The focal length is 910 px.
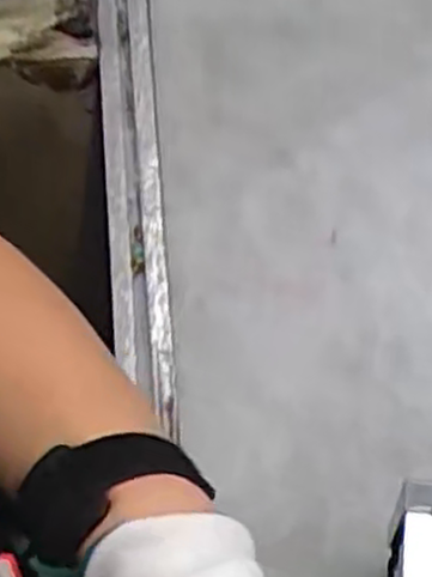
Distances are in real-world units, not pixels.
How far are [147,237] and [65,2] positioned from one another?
0.607 feet

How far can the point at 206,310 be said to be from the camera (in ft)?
2.075

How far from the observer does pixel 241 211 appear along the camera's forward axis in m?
0.661

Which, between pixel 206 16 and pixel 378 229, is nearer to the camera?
pixel 378 229

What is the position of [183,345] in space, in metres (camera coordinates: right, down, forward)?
(-0.022, 0.039, 0.625)

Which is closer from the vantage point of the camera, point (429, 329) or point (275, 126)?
point (429, 329)

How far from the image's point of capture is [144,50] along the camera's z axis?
28.14 inches

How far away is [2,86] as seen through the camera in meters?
0.721

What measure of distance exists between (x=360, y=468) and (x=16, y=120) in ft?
1.297

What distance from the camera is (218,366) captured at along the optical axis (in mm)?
620

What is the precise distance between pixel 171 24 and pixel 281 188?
15.5 centimetres

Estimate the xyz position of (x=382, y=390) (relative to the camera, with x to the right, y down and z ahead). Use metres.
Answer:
(0.111, 0.068, 0.598)

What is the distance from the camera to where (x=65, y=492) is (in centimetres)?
30.1

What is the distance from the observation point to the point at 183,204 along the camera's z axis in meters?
0.663

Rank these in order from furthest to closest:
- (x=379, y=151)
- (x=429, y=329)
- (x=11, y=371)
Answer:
1. (x=379, y=151)
2. (x=429, y=329)
3. (x=11, y=371)

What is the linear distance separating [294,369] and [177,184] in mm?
160

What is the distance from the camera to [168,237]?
654mm

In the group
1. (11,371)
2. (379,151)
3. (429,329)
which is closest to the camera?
(11,371)

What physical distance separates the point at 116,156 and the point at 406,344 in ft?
0.807

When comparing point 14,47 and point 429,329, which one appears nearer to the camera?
point 429,329

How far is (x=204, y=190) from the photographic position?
2.186 feet

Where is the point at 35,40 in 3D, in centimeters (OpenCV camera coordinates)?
(-12.8, -17.6, 69.1)

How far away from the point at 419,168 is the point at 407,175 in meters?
0.011
